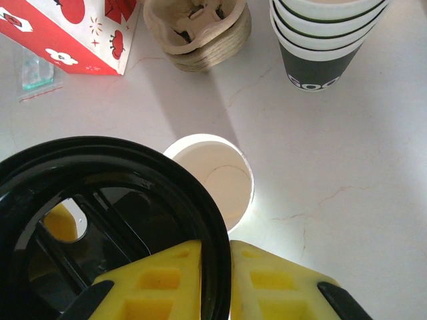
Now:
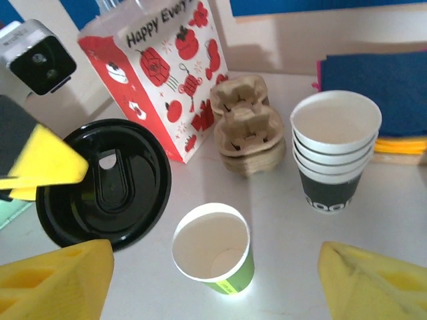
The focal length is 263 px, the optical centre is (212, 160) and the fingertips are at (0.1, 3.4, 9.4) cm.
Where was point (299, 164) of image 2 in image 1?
[282, 40]
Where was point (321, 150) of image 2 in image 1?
[317, 16]
